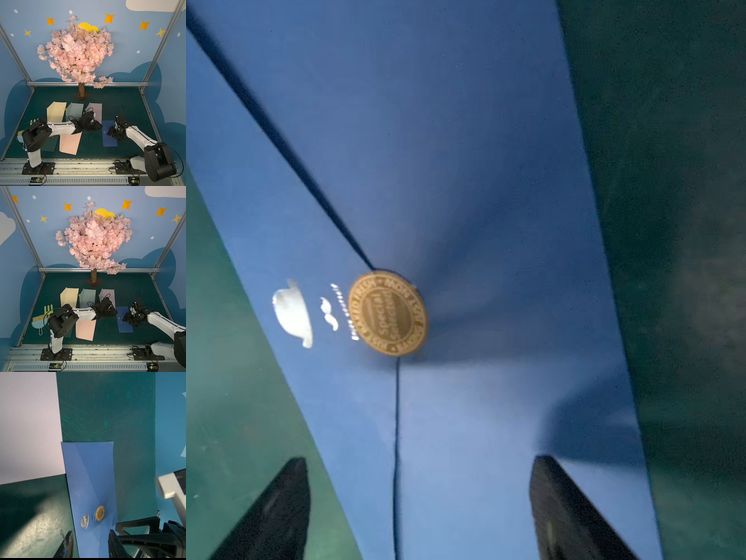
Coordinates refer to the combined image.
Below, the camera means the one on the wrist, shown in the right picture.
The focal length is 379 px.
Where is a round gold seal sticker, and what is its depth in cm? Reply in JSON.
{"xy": [389, 314], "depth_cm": 11.0}
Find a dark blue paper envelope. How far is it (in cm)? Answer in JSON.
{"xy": [398, 126], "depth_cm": 9.0}
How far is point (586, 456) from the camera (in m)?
0.102
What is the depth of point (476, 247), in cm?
9.3
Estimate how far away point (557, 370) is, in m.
0.096
